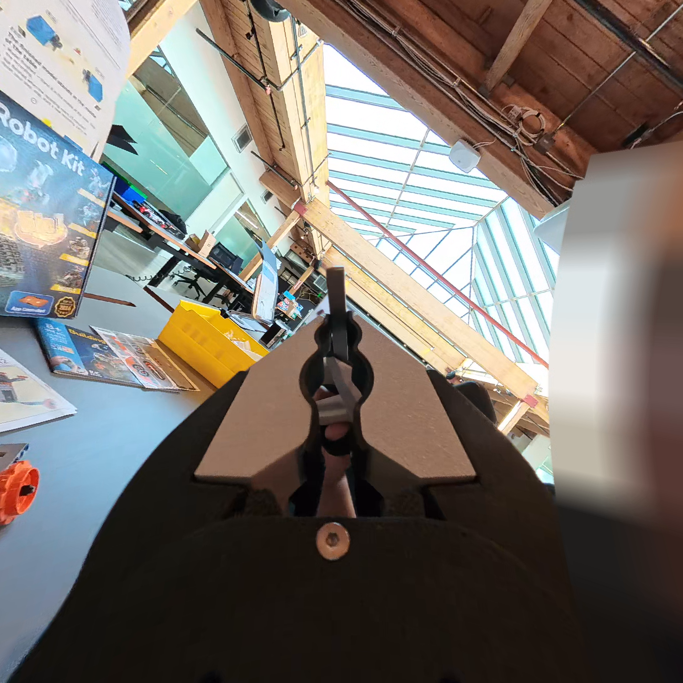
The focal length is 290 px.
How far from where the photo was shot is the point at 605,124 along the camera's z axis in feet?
6.982

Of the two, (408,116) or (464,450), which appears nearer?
(464,450)

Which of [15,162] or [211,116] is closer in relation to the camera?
[15,162]

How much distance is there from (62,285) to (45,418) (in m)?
0.204

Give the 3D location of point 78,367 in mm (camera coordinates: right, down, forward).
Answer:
(-345, 34, 377)

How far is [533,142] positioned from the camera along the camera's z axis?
7.359ft

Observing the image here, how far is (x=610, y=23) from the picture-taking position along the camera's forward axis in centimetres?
153.9

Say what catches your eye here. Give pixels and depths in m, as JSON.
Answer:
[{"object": "orange wheel", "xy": [15, 491], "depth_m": 0.193}, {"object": "blue kit box", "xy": [44, 229], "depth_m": 0.349}, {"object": "grey table", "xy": [92, 462], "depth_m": 0.283}, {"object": "yellow bin", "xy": [207, 340], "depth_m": 0.629}]

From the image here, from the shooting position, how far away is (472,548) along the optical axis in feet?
0.161

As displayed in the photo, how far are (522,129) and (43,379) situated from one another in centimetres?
306.3

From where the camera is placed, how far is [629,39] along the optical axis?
60.73 inches

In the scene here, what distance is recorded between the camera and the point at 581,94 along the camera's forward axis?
2082 mm

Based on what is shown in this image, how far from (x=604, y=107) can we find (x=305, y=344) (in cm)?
319.6

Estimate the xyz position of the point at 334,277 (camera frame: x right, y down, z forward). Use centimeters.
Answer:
(-0.3, -2.8, 12.6)

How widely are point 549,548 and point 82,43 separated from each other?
0.681 meters

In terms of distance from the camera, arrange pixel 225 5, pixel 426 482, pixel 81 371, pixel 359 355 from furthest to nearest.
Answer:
pixel 225 5, pixel 81 371, pixel 359 355, pixel 426 482

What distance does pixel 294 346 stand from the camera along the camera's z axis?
0.108 metres

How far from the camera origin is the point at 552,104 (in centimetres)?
223.7
